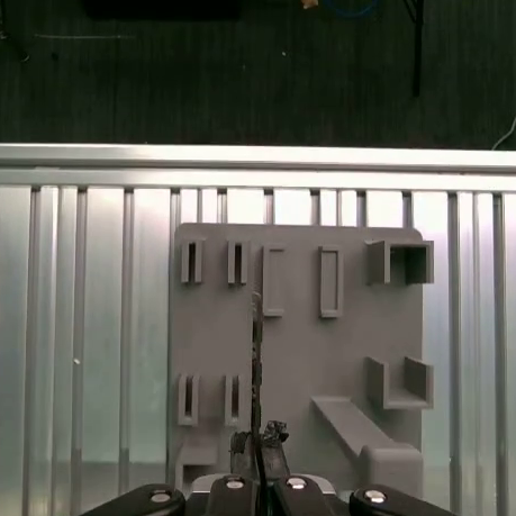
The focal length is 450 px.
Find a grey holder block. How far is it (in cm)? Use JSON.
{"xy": [404, 263], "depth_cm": 37.0}
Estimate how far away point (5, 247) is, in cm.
37.1
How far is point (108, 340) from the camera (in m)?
0.37
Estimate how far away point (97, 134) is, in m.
1.18
